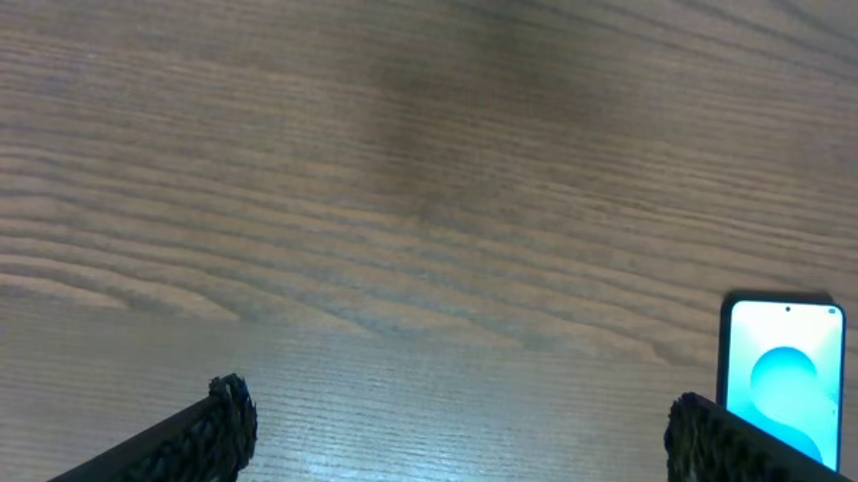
What distance separates the phone @ (782, 328) from the camera, in centimeters? Leave out the unit.
Answer: 27.6
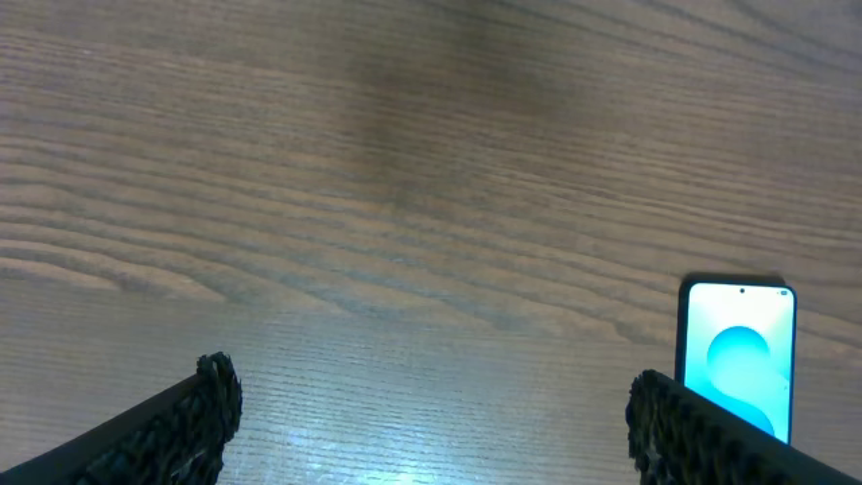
What distance separates the phone @ (737, 309) from the camera, in centimeters? Leave out the unit.
Answer: 27.6
